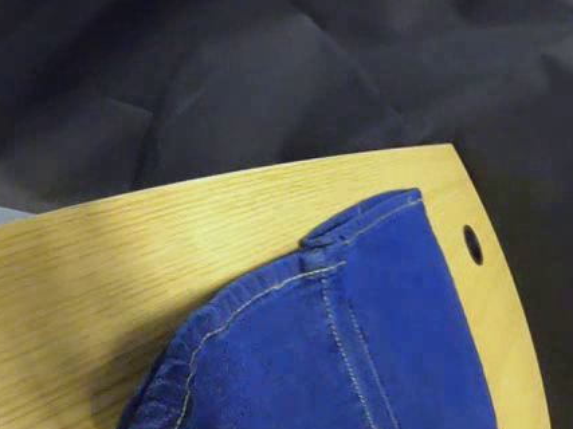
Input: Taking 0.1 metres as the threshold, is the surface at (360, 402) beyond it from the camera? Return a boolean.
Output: True
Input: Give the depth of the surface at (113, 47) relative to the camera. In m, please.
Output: It's 0.595 metres away.
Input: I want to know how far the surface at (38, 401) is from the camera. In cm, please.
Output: Looks like 11.0 centimetres.
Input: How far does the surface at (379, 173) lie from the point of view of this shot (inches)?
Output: Roughly 14.5 inches from the viewpoint.
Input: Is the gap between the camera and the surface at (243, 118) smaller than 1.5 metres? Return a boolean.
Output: True
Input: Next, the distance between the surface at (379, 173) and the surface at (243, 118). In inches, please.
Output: Best guess: 16.8 inches.
